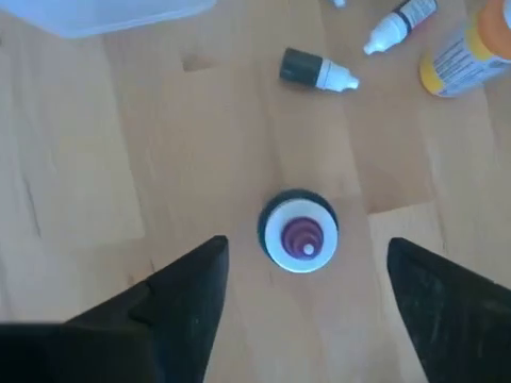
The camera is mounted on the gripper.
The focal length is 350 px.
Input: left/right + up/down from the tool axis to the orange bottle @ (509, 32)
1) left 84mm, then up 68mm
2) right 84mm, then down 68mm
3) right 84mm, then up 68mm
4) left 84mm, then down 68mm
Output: 3
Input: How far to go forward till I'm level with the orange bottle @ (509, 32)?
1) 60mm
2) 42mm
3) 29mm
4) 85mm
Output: 1
